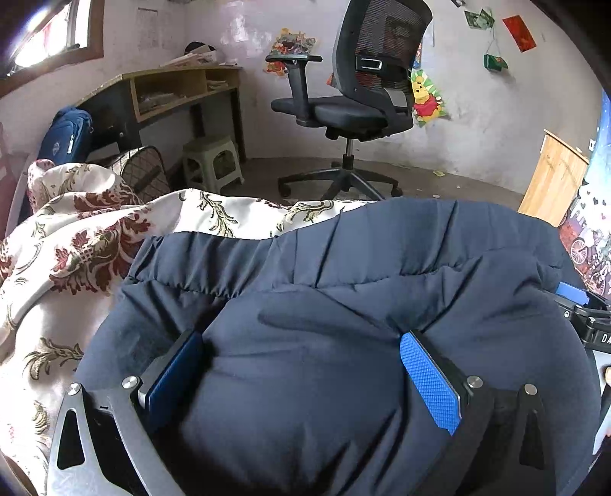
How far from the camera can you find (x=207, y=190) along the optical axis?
1175 millimetres

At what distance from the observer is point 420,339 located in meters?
0.10

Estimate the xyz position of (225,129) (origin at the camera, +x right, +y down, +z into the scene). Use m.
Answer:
(-0.546, -0.976, 1.413)

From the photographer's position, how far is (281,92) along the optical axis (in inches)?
49.39

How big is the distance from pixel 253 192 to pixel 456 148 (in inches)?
62.20

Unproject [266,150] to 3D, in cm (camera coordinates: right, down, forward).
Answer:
(-25.7, -84.6, 156.3)

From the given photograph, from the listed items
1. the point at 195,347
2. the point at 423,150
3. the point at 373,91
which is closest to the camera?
the point at 195,347

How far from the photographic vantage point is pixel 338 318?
12.9 cm

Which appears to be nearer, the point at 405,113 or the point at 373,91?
the point at 373,91

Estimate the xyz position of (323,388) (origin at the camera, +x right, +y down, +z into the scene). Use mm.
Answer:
(10, 56, 96)

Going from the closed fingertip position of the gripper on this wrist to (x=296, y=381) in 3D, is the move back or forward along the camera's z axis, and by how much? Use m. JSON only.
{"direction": "back", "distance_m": 0.031}

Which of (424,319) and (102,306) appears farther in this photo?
(102,306)

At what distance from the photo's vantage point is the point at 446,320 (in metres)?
0.12

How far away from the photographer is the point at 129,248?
21.9cm

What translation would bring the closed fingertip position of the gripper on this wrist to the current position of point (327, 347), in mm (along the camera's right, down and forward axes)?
(14, 7, -15)

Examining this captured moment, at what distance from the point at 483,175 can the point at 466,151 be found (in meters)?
0.32

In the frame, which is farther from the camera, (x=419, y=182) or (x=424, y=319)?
(x=419, y=182)

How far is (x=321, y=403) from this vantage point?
0.297ft

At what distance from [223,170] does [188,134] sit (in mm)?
515

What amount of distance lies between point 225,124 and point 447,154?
5.560 ft

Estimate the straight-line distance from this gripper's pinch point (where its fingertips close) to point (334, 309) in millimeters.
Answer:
21

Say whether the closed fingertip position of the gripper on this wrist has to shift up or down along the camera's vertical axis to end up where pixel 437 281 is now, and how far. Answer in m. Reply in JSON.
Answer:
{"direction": "up", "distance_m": 0.025}

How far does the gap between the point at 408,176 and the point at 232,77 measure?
1.34 meters

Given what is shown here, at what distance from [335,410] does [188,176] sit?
4.660 ft

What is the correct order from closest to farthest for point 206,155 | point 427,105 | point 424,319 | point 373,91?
point 424,319, point 373,91, point 206,155, point 427,105

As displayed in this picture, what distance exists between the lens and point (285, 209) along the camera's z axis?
0.30 m

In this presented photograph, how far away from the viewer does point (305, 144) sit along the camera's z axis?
152.4 cm
